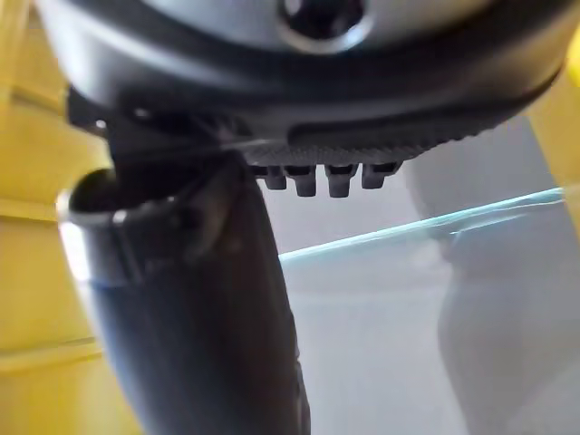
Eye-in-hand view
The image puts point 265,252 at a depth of 6.4 cm.
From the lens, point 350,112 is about 6.0 cm away.
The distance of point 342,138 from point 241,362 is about 5.7 cm.
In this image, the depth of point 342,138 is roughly 6.8 cm.
